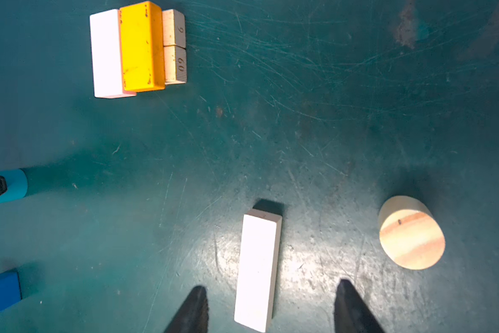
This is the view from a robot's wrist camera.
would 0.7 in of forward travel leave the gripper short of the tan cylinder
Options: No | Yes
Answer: Yes
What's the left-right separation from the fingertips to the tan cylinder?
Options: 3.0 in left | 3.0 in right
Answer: 3.0 in right
